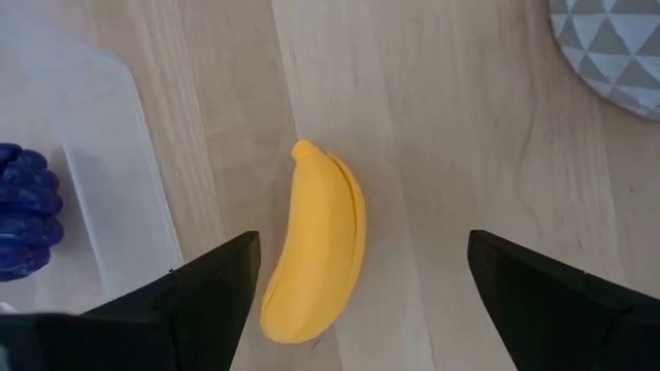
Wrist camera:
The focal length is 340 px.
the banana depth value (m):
0.141
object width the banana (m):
0.034
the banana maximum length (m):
0.085
